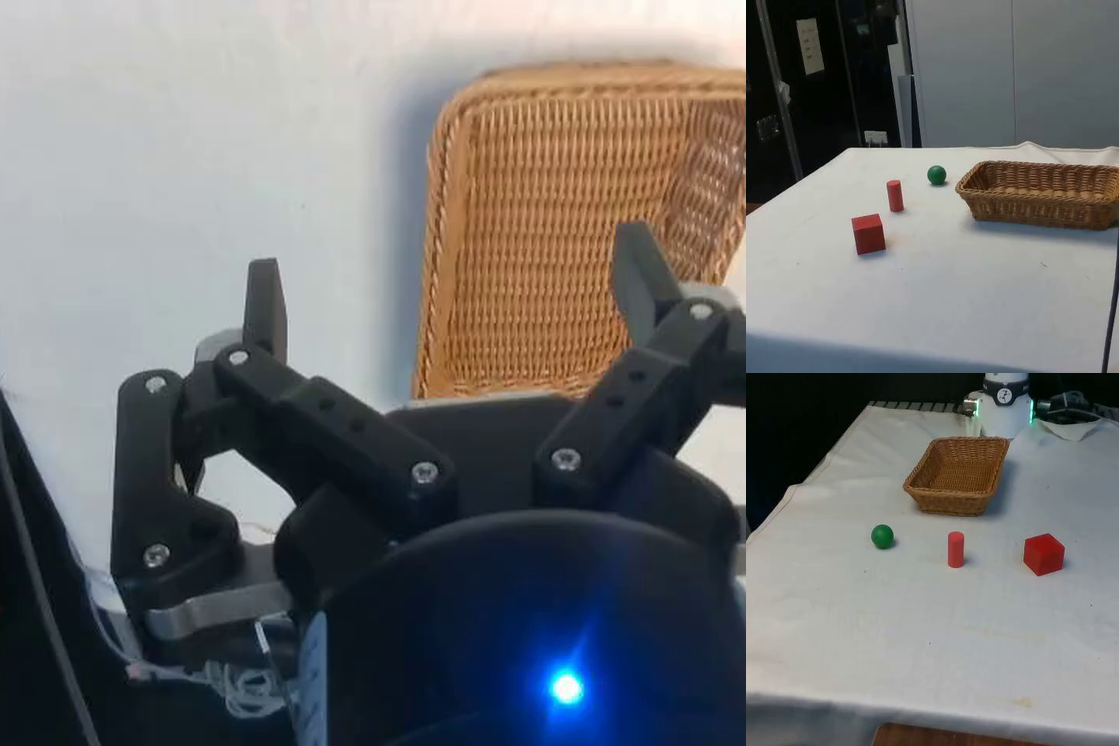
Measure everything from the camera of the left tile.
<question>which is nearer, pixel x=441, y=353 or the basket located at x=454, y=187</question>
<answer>The basket located at x=454, y=187</answer>
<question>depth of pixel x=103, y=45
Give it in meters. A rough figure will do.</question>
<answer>0.54 meters</answer>
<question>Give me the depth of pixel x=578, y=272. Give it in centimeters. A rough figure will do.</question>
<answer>65 centimeters</answer>
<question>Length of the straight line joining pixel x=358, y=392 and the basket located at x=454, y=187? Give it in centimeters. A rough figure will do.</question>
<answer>24 centimeters</answer>
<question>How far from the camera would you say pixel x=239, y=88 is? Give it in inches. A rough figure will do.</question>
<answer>22 inches</answer>
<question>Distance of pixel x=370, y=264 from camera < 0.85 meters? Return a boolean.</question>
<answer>True</answer>
